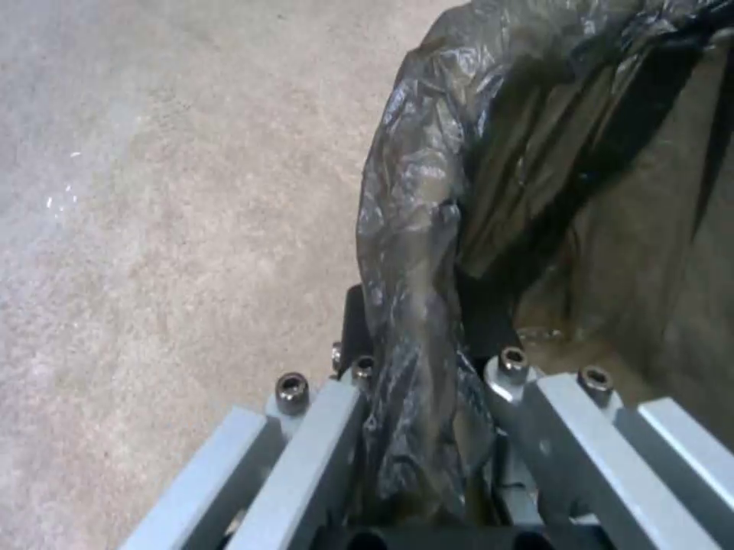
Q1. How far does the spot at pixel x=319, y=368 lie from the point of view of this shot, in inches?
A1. 12.2 in.

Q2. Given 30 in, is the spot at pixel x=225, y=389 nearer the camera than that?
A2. Yes.

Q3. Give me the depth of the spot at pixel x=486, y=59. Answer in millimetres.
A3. 125 mm.

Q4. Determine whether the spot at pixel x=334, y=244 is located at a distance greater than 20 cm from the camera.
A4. Yes.

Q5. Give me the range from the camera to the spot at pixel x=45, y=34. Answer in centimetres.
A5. 42.4 cm.

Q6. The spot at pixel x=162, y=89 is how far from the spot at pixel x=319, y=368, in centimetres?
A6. 30.1 cm.

